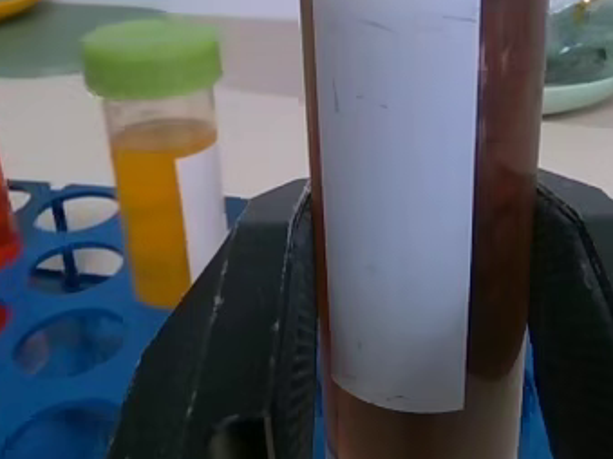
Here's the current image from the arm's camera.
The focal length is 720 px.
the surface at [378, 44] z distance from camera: 2.8in.
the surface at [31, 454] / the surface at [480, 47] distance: 5.4in.
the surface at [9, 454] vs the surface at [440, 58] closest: The surface at [440, 58].
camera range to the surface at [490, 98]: 2.9in.
